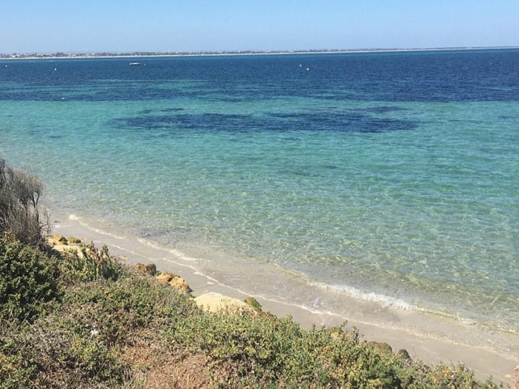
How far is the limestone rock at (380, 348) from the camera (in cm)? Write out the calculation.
Opposite edges: (368, 342), (392, 350)
True size: about 38.1 cm
Size in the image = sqrt((392 - 368)^2 + (350 - 342)^2) = 25 px
Focal length: about 470 px
Depth = focal length * true size / size in the image = 470 * 38.1 / 25 = 716.3 cm
